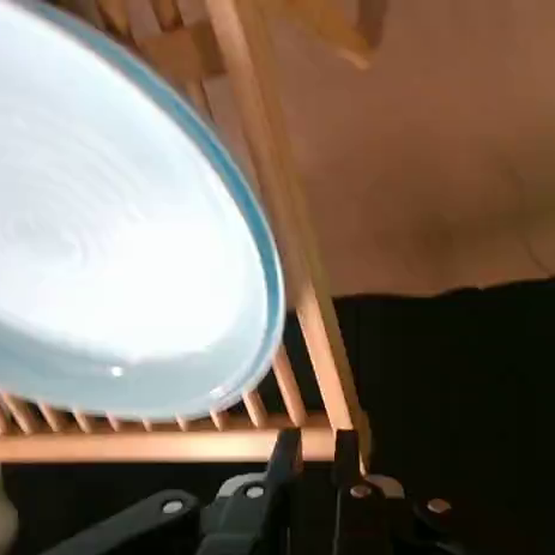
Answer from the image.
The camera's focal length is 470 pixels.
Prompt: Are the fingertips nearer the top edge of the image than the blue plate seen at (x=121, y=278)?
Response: No.

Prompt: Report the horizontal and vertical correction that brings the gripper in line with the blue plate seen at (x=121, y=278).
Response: Pointing the fingers straight at the blue plate seen at (x=121, y=278) calls for a shift of 0.089 m to the left and 0.054 m up.

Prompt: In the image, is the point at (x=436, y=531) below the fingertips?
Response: Yes.

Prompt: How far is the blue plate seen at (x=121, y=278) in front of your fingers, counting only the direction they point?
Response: For the fingertips to be even with the blue plate seen at (x=121, y=278), the arm must advance 0.051 m.

